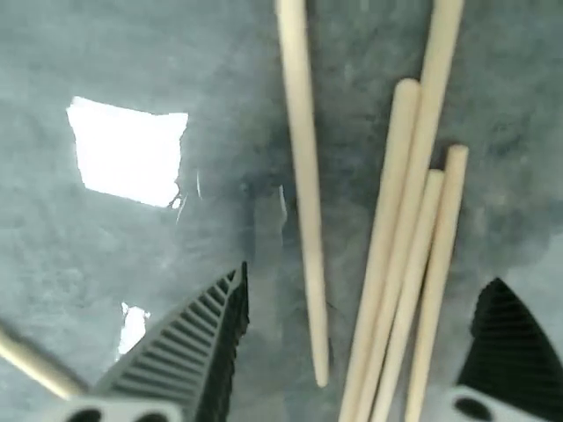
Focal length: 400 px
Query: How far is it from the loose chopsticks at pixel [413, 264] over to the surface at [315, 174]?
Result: around 4.2 cm
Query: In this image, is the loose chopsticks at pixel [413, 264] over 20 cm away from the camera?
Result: no
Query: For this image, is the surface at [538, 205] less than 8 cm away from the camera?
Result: no
